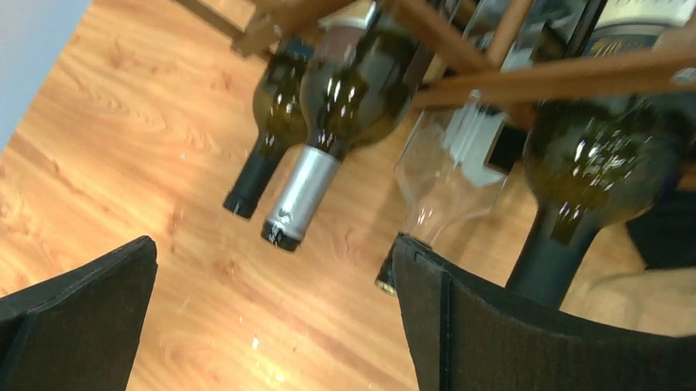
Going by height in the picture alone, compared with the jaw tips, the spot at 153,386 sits lower.
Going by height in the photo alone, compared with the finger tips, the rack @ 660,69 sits higher.
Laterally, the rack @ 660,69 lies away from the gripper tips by 15.3 cm to the right.
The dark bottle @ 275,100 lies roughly 24.0 cm from the fingertips.
